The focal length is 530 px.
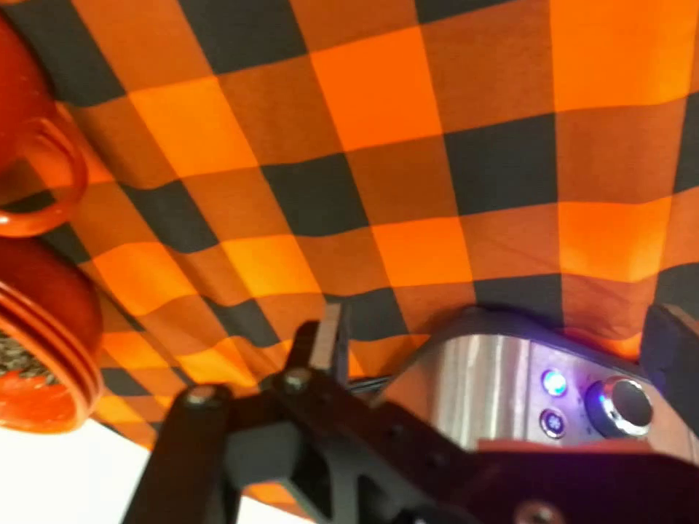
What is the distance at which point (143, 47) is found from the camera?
8.09 inches

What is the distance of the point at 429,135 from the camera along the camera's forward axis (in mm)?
200

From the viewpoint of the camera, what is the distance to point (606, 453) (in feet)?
0.30

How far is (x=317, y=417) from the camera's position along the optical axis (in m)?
0.10

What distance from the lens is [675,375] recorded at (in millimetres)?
137

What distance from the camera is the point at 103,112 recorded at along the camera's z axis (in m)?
0.23

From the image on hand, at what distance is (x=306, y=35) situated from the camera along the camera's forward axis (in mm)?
185

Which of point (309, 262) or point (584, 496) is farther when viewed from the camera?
point (309, 262)

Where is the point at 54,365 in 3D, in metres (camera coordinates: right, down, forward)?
(-0.139, 0.049, 0.266)

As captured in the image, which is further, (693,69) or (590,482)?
(693,69)

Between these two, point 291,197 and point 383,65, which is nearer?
point 383,65

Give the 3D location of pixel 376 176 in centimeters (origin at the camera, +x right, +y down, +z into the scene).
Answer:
(1.1, -3.5, 22.0)

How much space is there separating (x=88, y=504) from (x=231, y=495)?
0.68m

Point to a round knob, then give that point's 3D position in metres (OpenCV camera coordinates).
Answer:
[628, 407], at (0.116, 0.061, 0.214)

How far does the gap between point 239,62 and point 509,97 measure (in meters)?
0.10

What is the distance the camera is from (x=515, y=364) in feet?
0.75

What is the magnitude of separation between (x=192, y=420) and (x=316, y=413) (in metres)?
0.02

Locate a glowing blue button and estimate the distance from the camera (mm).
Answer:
(553, 382), 225 mm

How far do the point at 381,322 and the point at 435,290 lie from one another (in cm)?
4.3
